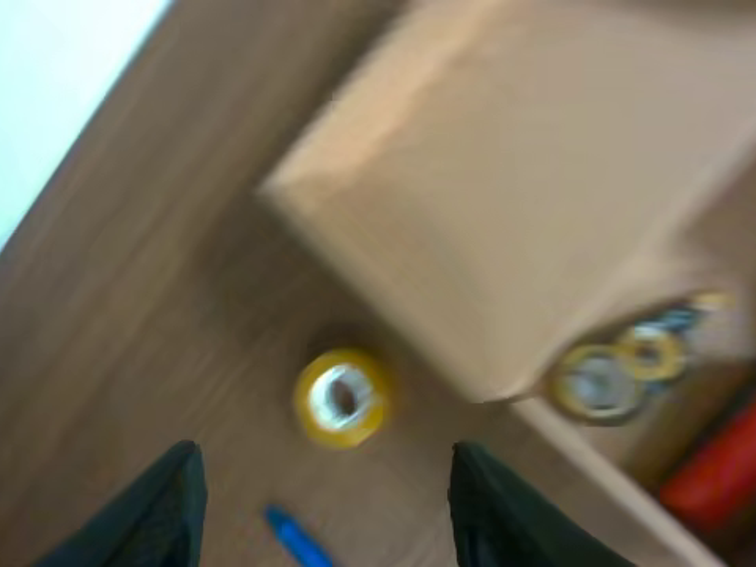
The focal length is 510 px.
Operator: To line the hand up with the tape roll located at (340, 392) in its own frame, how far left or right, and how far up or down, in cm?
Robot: 0.5 centimeters right, 12.6 centimeters down
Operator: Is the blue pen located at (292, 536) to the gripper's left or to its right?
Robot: left
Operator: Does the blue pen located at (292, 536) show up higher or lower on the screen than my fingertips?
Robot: lower
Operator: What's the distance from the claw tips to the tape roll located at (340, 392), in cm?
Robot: ~22.3 centimeters
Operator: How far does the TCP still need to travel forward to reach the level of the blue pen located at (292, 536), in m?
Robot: ~0.151 meters
